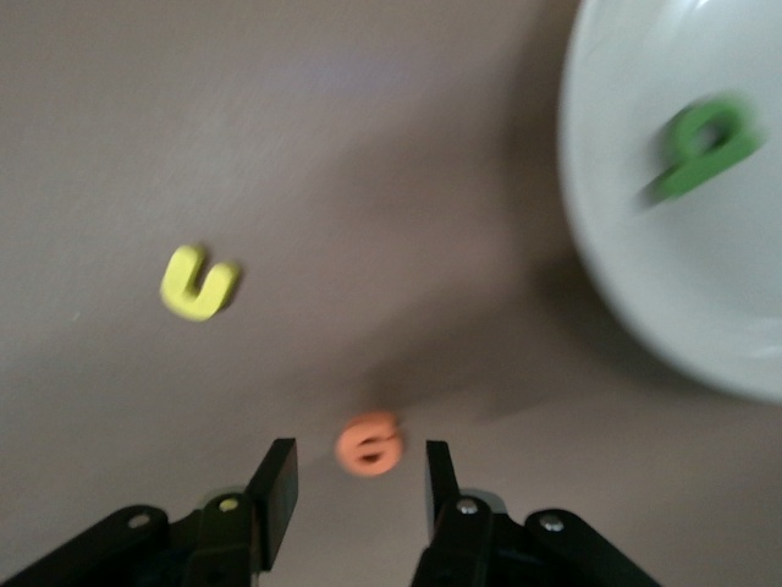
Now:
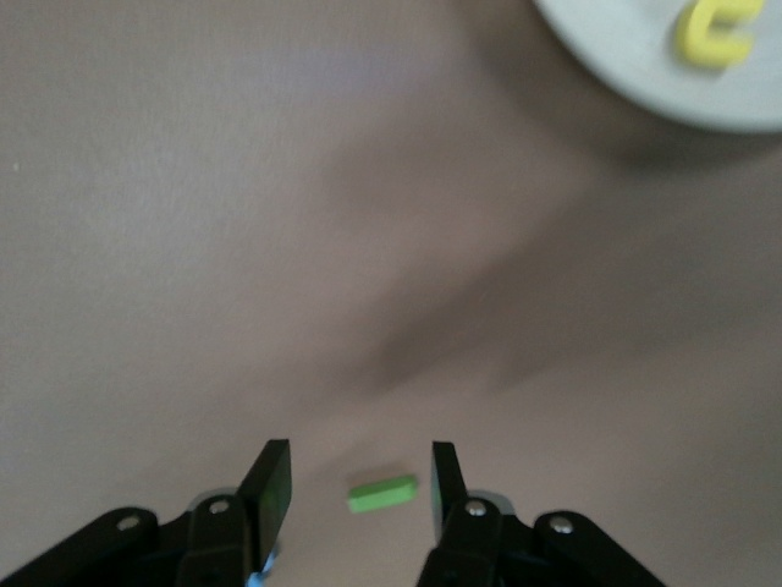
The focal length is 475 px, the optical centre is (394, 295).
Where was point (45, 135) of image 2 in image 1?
[107, 292]
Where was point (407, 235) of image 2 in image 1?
[436, 423]
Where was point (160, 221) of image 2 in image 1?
[202, 380]
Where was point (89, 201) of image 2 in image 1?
[138, 353]
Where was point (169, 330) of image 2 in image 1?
[195, 472]
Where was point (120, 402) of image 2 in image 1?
hidden
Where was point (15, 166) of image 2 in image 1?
[75, 315]
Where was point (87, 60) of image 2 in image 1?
[157, 235]
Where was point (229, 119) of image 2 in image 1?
[282, 302]
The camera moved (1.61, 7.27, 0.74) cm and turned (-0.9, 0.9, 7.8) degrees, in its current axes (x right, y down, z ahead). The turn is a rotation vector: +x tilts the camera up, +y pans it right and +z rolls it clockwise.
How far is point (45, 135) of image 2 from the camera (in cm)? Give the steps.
In image 1: (107, 292)
Lens distortion: small
With the camera's turn undone = (107, 292) rotated by (0.9, -0.9, -7.8) degrees = (99, 324)
Shift in y = 324 − 135 = 189 px
Pixels from centre = 324 − 295 = 29 px
Depth = (focal length × move down − pixels from centre × move ahead) ÷ shift = (475 × 7.27 − 29 × 0.74) ÷ 189 = (3453.25 − 21.46) ÷ 189 = 3431.79 ÷ 189 = 18.2 cm
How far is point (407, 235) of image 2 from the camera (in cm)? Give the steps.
In image 1: (436, 423)
Lens distortion: small
With the camera's turn undone = (436, 423) rotated by (0.9, -0.9, -7.8) degrees = (445, 409)
Shift in y = 409 − 235 = 174 px
Pixels from centre = 409 − 295 = 114 px
Depth = (focal length × move down − pixels from centre × move ahead) ÷ shift = (475 × 7.27 − 114 × 0.74) ÷ 174 = (3453.25 − 84.36) ÷ 174 = 3368.89 ÷ 174 = 19.4 cm
